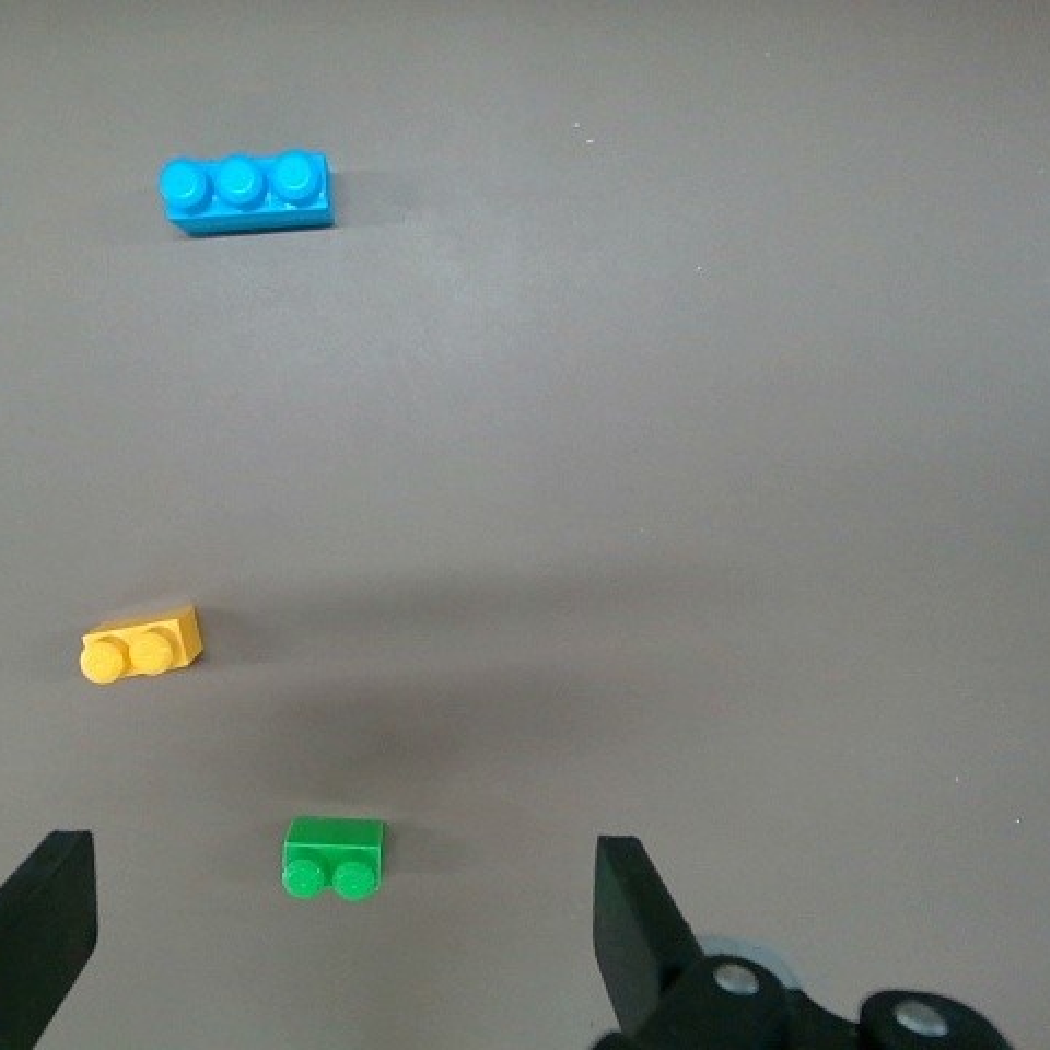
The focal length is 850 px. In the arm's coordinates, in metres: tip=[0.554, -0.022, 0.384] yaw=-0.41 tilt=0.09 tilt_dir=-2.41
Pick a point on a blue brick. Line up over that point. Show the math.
Blue brick: at (237, 195)
Going straight down, the gripper lands at: (408, 530)
Gap right in the image ≈ -0.093 m
Gap up in the image ≈ 0.202 m
Image right, in the arm's axes = (cos(yaw), sin(yaw)) = (cos(-0.41), sin(-0.41)) = (0.917, -0.399)
Image up, in the arm's axes = (-sin(yaw), cos(yaw)) = (0.399, 0.917)
Move = gap right * image right + gap up * image up = -0.093 * (0.917, -0.399) + 0.202 * (0.399, 0.917) = (-0.005, 0.222) m
New position = tip + move = (0.554, -0.022) + (-0.005, 0.222) = (0.549, 0.200) m
Distance to move = sqrt((-0.005)^2 + 0.222^2) = 0.222 m
Already lined up (within 0.02 m)? 0.222 >= 0.02, so no
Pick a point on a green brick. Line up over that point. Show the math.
Green brick: at (331, 852)
Going straight down, the gripper lands at: (408, 530)
Gap right in the image ≈ -0.052 m
Gap up in the image ≈ -0.200 m
Image right, in the arm's axes = (cos(yaw), sin(yaw)) = (cos(-0.41), sin(-0.41)) = (0.917, -0.399)
Image up, in the arm's axes = (-sin(yaw), cos(yaw)) = (0.399, 0.917)
Move = gap right * image right + gap up * image up = -0.052 * (0.917, -0.399) + (-0.200) * (0.399, 0.917) = (-0.127, -0.163) m
New position = tip + move = (0.554, -0.022) + (-0.127, -0.163) = (0.427, -0.185) m
Distance to move = sqrt((-0.127)^2 + (-0.163)^2) = 0.207 m
Already lined up (within 0.02 m)? 0.207 >= 0.02, so no
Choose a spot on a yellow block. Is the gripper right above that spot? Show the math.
Yellow block: at (160, 644)
Going straight down, the gripper lands at: (408, 530)
Gap right in the image ≈ -0.151 m
Gap up in the image ≈ -0.060 m
Image right, in the arm's axes = (cos(yaw), sin(yaw)) = (cos(-0.41), sin(-0.41)) = (0.917, -0.399)
Image up, in the arm's axes = (-sin(yaw), cos(yaw)) = (0.399, 0.917)
Move = gap right * image right + gap up * image up = -0.151 * (0.917, -0.399) + (-0.060) * (0.399, 0.917) = (-0.162, 0.005) m
New position = tip + move = (0.554, -0.022) + (-0.162, 0.005) = (0.392, -0.017) m
Distance to move = sqrt((-0.162)^2 + 0.005^2) = 0.162 m
Lined up (within 0.02 m)? 0.162 >= 0.02, so no
